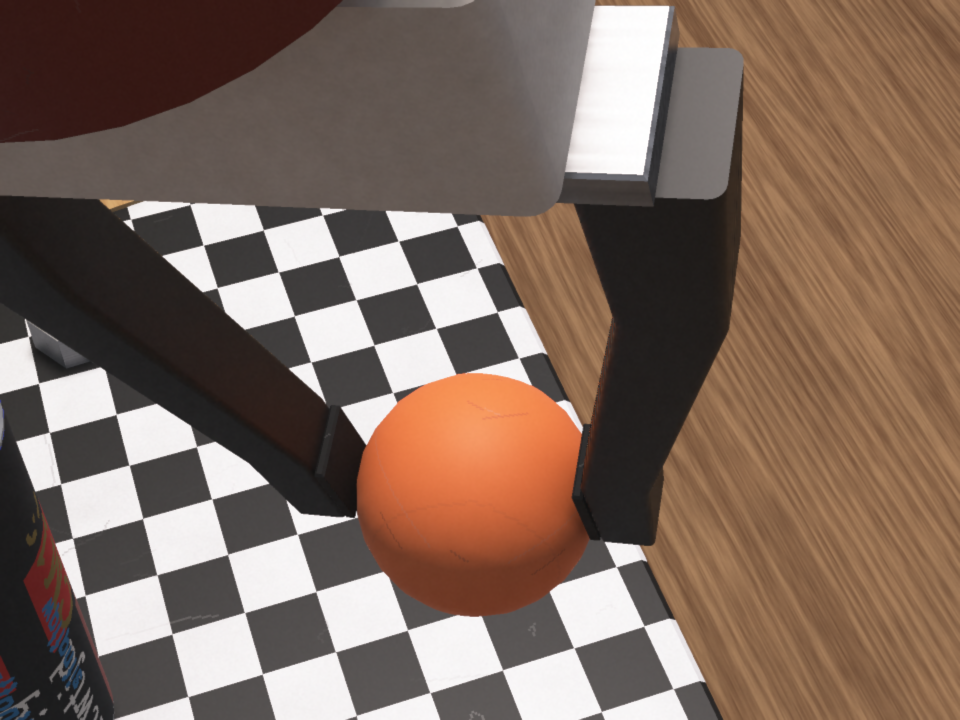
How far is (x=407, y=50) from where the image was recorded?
15.1 cm

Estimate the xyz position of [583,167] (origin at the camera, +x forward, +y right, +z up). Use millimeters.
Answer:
(176, 11, 20)

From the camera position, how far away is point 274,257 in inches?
22.63

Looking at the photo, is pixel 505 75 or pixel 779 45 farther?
pixel 779 45

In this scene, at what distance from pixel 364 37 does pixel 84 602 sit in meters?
0.366

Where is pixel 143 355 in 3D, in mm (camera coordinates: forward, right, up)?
(249, -49, 1)

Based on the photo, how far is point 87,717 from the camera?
43.6 centimetres

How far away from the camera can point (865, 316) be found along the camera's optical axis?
4.482 ft

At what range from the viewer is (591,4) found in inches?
7.20

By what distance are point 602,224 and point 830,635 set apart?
3.398 feet

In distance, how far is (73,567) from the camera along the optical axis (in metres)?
0.495

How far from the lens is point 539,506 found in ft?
0.924

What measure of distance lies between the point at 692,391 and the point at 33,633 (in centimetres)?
22.3

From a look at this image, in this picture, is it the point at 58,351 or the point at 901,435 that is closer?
the point at 58,351

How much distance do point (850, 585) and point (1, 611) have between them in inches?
35.69

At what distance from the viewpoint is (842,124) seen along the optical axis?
1.514m

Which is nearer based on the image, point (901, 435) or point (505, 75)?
point (505, 75)
